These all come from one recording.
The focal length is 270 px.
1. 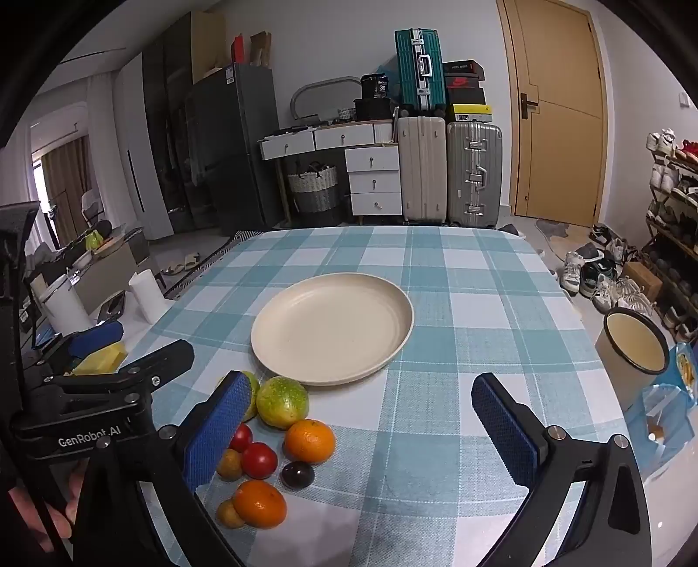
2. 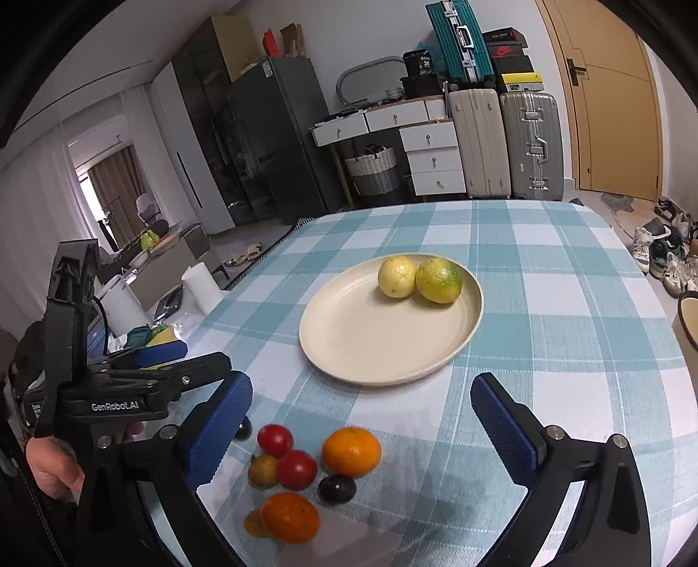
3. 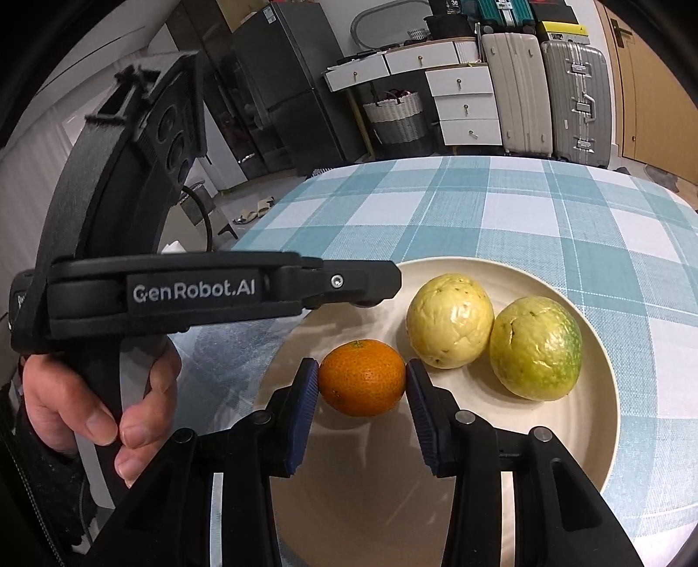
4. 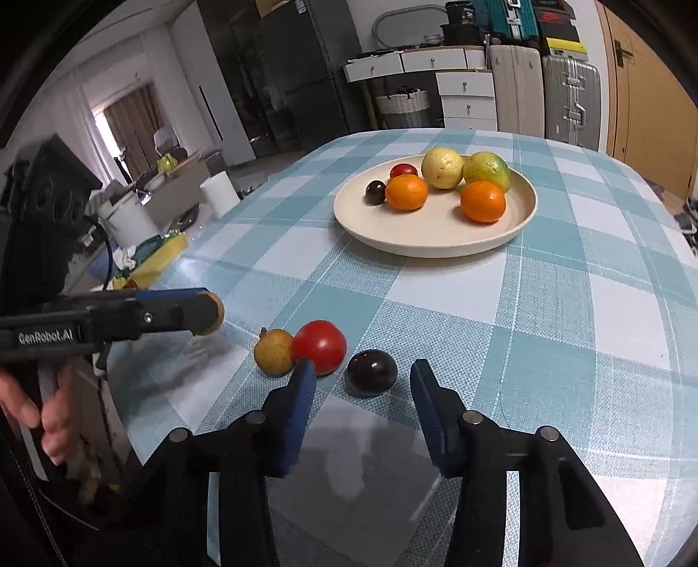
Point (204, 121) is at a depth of 2.72 m.
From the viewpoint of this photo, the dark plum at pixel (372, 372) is 0.15 m away.
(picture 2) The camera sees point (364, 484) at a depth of 0.19 m.
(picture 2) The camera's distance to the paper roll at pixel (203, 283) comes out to 0.65 m.
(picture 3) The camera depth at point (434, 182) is 0.34 m.
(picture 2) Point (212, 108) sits 2.28 m from the camera.
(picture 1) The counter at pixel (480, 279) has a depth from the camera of 0.44 m.
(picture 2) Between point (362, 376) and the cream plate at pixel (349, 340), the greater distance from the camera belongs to the cream plate at pixel (349, 340).
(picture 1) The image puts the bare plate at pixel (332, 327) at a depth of 0.38 m.
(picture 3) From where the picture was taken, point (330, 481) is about 0.14 m away.
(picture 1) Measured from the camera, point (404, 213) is 2.09 m away.
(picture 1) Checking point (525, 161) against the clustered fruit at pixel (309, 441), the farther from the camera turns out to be point (525, 161).
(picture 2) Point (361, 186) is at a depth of 2.19 m.
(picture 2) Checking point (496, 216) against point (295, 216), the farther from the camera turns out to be point (295, 216).
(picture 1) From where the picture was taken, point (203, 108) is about 1.84 m away.
